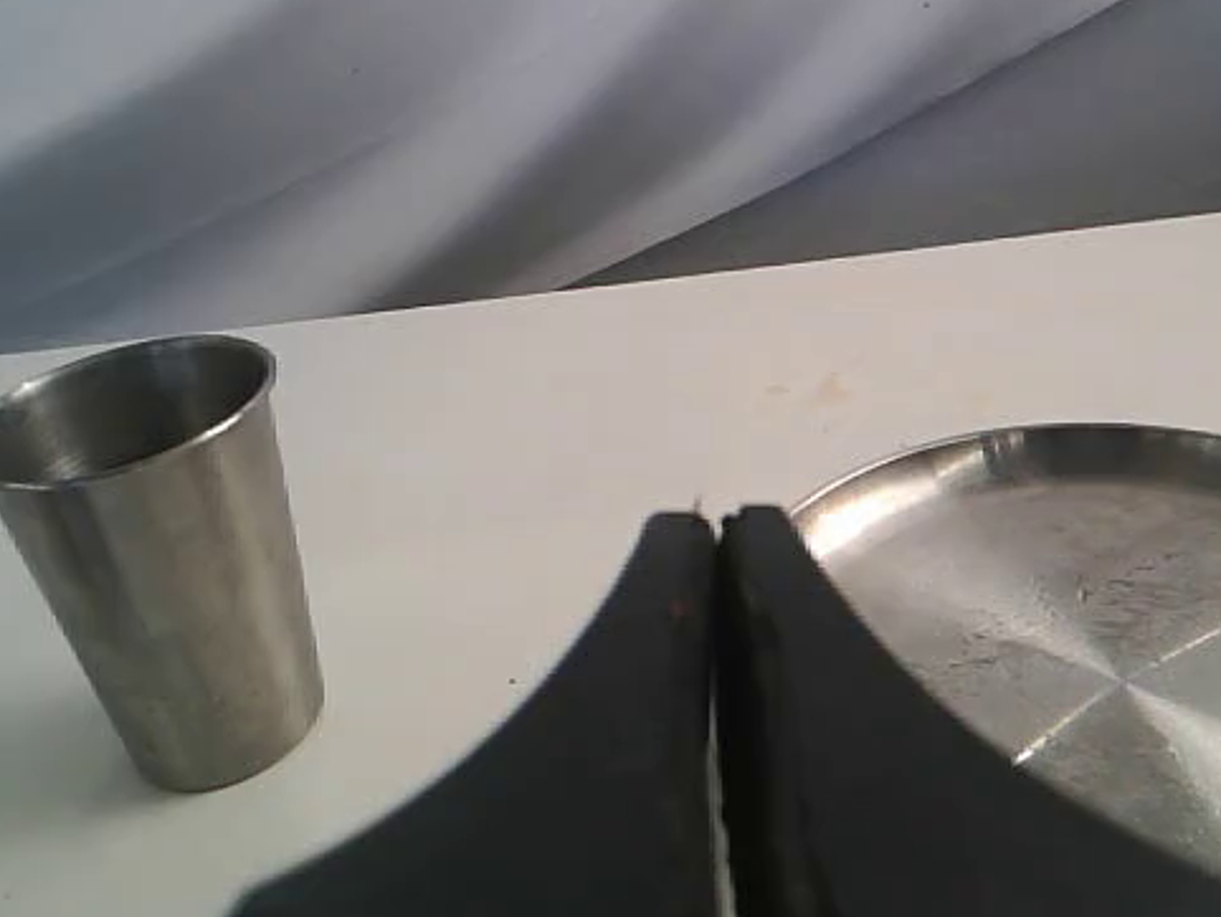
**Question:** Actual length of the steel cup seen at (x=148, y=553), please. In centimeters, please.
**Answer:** 13.5 centimeters

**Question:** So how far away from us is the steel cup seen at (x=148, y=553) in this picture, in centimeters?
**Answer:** 32.6 centimeters

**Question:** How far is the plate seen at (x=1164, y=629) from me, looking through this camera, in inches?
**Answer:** 15.1 inches

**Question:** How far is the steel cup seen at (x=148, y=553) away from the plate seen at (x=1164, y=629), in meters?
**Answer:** 0.292 meters

